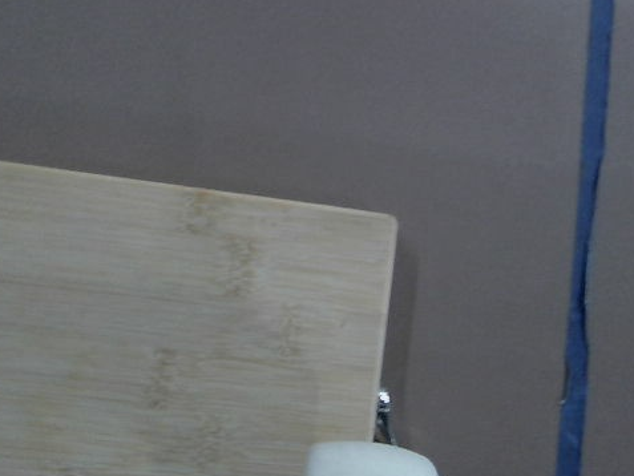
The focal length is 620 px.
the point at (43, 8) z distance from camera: 22.7cm
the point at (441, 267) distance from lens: 23.1cm
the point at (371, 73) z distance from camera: 23.6cm
